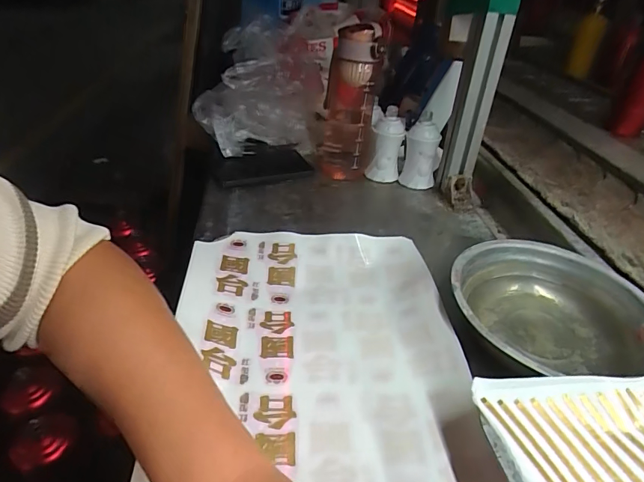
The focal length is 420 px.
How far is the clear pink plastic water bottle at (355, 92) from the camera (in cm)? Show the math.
Edge pixels: (362, 23), (339, 180)
Real size ≈ 26.0 cm
Apparent size = sqrt((362 - 339)^2 + (180 - 23)^2) = 159 px
Distance = focal length * real size / apparent size = 420 * 26.0 / 159 = 68.7 cm
